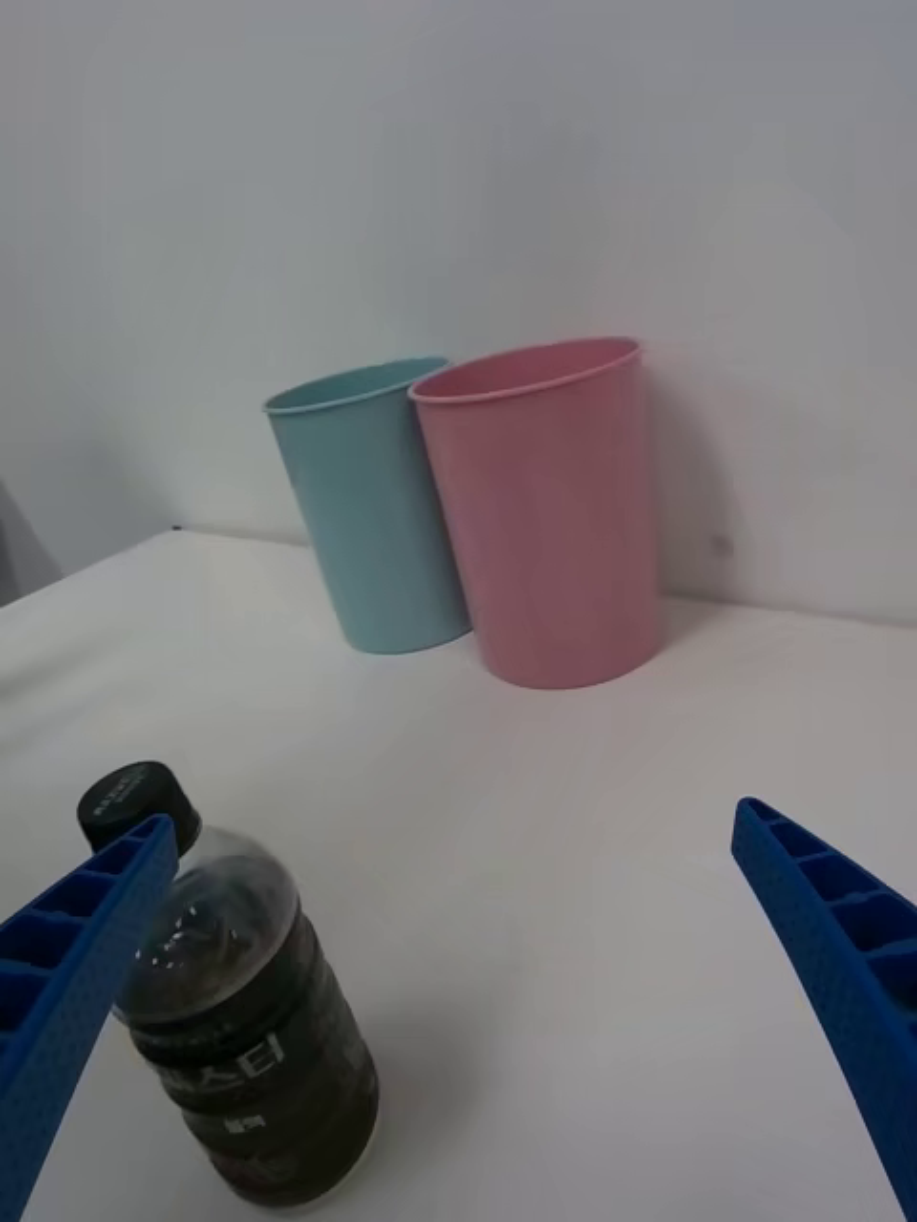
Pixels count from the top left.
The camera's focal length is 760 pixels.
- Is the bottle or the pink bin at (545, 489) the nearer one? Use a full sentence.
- Comparing the bottle and the pink bin at (545, 489), the smaller distance from the camera belongs to the bottle.
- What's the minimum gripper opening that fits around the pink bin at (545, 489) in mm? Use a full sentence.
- For the pink bin at (545, 489), the width is 143 millimetres.
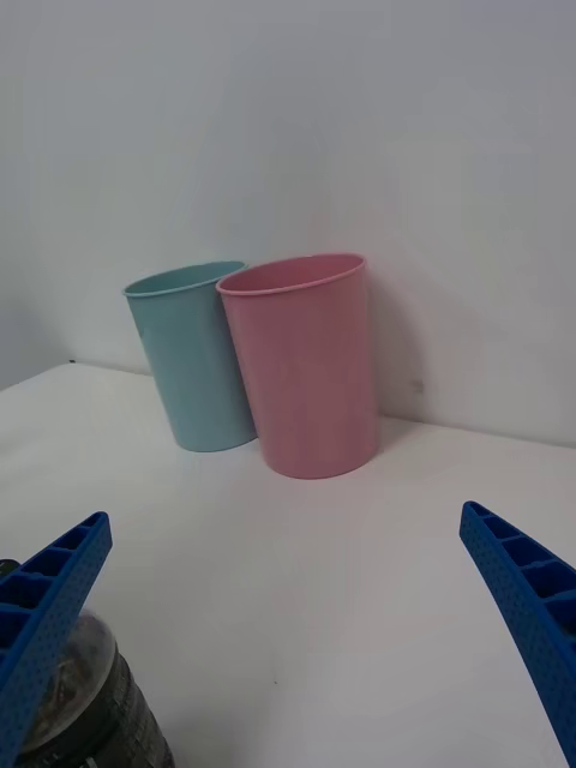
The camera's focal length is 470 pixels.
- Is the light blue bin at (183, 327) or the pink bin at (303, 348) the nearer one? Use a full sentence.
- Comparing the light blue bin at (183, 327) and the pink bin at (303, 348), the smaller distance from the camera belongs to the pink bin.
